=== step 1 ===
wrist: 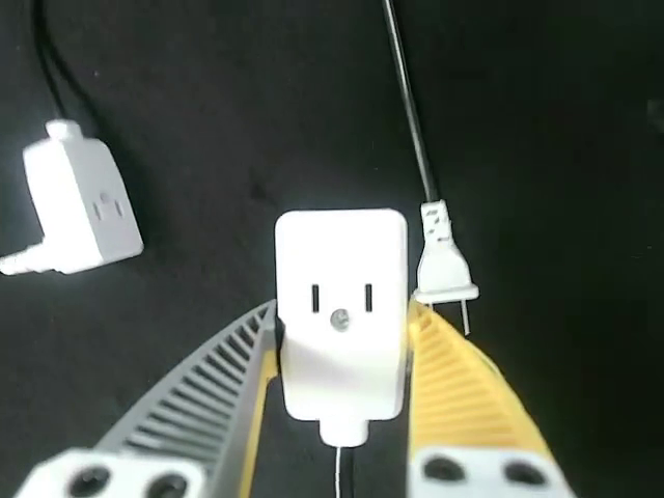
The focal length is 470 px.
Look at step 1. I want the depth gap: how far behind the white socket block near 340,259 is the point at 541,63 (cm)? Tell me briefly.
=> Approximately 6.0cm.
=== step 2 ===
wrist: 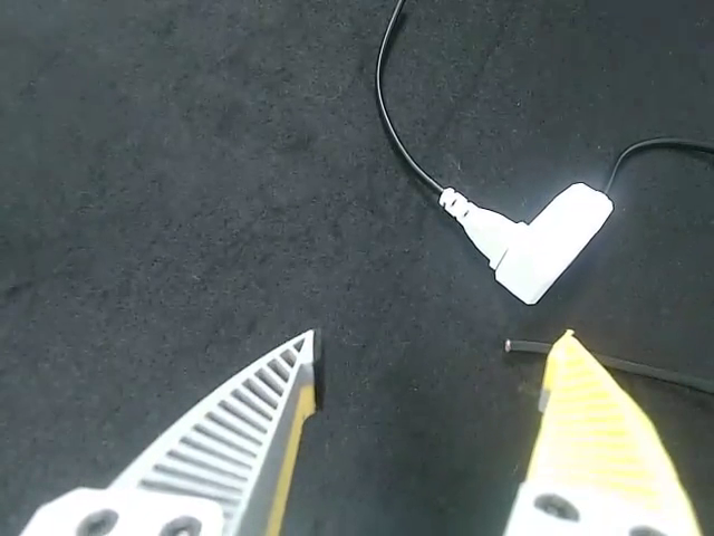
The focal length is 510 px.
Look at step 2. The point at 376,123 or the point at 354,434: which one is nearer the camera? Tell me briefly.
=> It's the point at 354,434.
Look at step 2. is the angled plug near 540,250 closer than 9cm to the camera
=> Nope.
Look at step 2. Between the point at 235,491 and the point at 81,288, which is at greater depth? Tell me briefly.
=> The point at 81,288 is further.
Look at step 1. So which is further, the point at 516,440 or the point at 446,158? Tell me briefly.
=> The point at 446,158.
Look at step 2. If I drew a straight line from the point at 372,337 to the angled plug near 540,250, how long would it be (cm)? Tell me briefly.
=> Looks like 7.3cm.
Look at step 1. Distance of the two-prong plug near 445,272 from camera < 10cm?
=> Nope.
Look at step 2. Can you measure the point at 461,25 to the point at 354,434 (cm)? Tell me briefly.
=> About 21.2cm, straight-line.
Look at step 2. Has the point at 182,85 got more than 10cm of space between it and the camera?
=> Yep.
